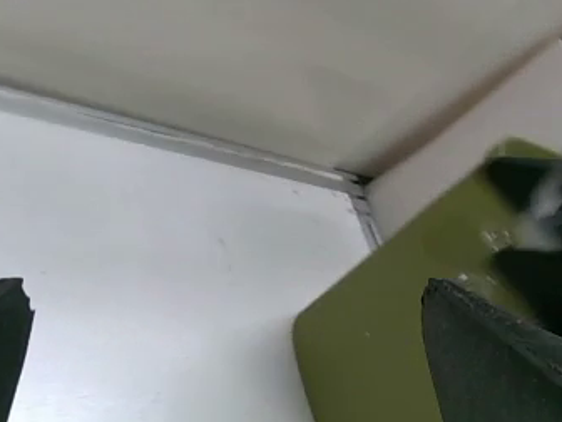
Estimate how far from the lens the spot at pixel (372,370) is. 60.9 cm
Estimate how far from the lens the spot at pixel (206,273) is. 68.2 cm
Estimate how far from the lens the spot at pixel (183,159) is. 76.1 cm
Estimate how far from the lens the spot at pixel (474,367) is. 11.8 cm
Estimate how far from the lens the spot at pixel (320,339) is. 67.2 cm
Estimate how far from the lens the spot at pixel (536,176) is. 50.0 cm
